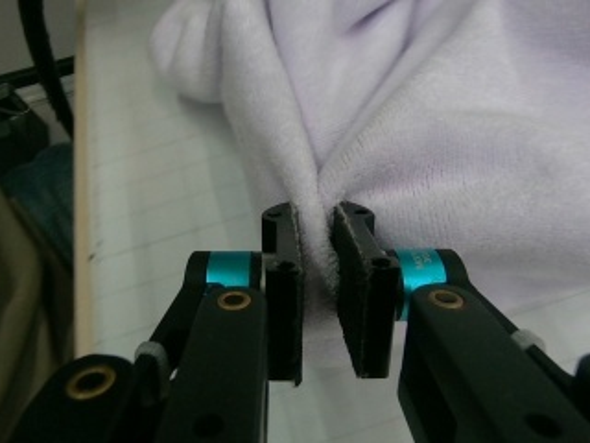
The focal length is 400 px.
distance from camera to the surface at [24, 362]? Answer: Maybe 22.8 centimetres.
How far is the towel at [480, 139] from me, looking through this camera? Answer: 11.6 centimetres from the camera.
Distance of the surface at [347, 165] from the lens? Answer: The camera is 11.3 centimetres from the surface at [347, 165].
